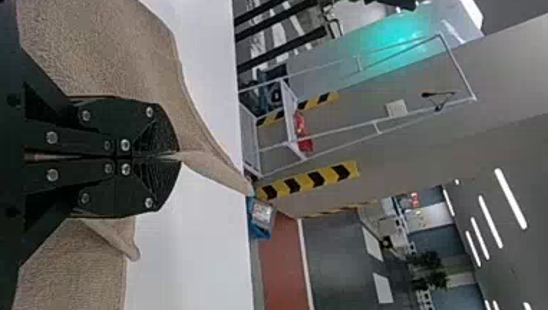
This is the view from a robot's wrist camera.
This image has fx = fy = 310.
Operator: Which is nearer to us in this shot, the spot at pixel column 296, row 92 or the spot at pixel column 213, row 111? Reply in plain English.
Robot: The spot at pixel column 213, row 111 is in front.
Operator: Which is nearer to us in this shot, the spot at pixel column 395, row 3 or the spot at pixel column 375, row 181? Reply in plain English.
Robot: The spot at pixel column 395, row 3 is in front.
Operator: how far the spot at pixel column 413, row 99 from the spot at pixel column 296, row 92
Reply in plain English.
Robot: Looks like 0.9 m.
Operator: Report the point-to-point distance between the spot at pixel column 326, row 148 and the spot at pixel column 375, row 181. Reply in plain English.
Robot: 0.5 m
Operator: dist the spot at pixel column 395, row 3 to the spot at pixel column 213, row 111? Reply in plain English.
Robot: Estimated: 1.8 m.
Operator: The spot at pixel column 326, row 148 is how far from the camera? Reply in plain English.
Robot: Around 2.2 m.
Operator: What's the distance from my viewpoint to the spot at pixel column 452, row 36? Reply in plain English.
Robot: The spot at pixel column 452, row 36 sits about 2.2 m away.
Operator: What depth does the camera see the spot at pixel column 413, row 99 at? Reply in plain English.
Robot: Around 2.1 m.
